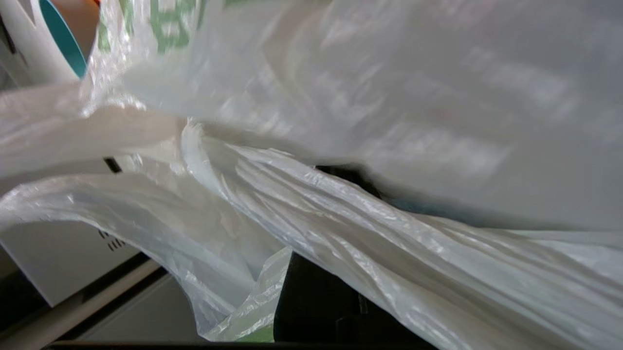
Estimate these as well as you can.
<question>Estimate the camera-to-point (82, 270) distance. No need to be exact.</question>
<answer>Maybe 32 inches.</answer>
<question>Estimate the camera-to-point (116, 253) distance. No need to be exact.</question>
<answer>Maybe 33 inches.</answer>
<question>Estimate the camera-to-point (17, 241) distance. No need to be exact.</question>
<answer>Maybe 29 inches.</answer>
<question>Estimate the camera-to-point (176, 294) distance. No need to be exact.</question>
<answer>Maybe 30 inches.</answer>
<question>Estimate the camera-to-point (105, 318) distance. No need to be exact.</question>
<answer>Maybe 29 inches.</answer>
